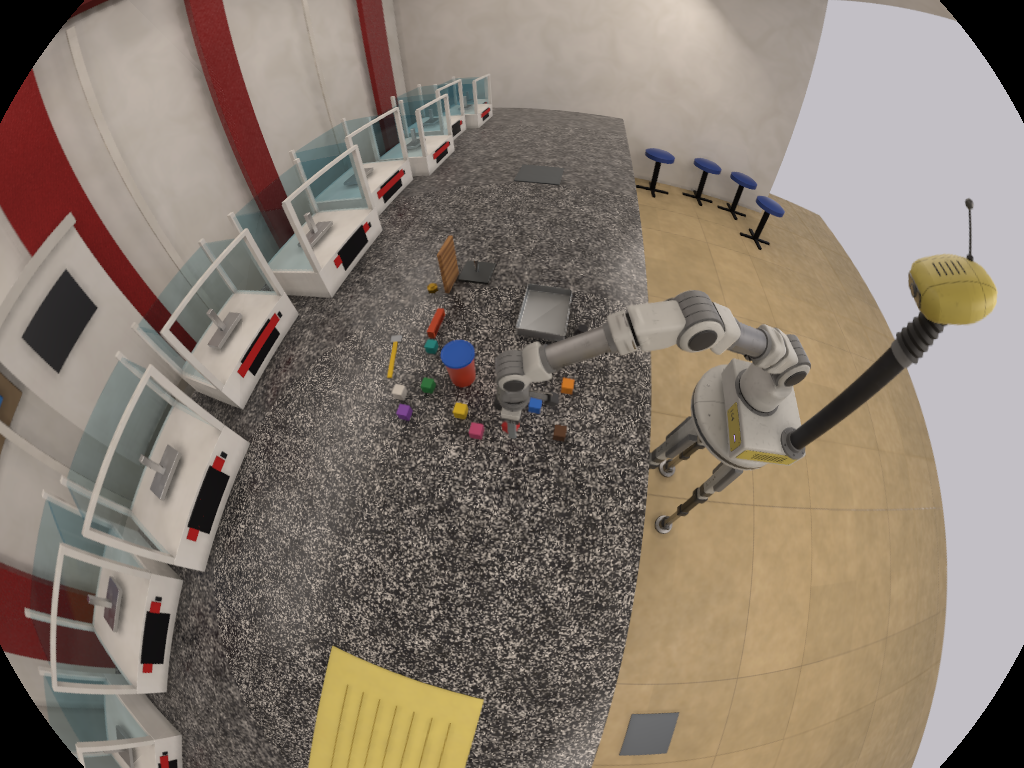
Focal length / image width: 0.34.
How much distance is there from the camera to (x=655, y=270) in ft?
8.456

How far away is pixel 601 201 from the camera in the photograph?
1597 millimetres

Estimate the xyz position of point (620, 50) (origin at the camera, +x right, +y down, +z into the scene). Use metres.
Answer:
(1.121, -3.446, 2.263)

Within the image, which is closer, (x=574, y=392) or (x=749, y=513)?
(x=574, y=392)

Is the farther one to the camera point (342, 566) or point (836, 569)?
point (836, 569)

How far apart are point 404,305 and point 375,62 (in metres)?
3.205

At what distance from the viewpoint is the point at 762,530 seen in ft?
4.859

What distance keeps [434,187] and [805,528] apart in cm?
300.8

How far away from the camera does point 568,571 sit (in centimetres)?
73.9

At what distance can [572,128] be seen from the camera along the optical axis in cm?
233.8

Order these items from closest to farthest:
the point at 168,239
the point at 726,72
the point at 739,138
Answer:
the point at 168,239
the point at 726,72
the point at 739,138

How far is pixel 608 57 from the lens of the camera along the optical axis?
2370 millimetres

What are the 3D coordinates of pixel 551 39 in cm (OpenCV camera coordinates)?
(41.2, -359.4, 231.8)

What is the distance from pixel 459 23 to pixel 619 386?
4.185 m

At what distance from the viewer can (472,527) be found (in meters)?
0.803

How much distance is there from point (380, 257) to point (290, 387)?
69.2cm

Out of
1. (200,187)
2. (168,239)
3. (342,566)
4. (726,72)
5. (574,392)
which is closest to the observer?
(342,566)

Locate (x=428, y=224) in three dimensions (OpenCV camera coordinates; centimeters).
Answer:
(-39.8, -76.1, 150.1)

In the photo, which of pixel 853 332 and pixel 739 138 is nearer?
pixel 853 332

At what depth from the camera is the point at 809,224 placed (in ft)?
11.046

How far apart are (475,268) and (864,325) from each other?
4.117 m

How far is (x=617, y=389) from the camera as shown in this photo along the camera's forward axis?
1.002m

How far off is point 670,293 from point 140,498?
327.1 centimetres
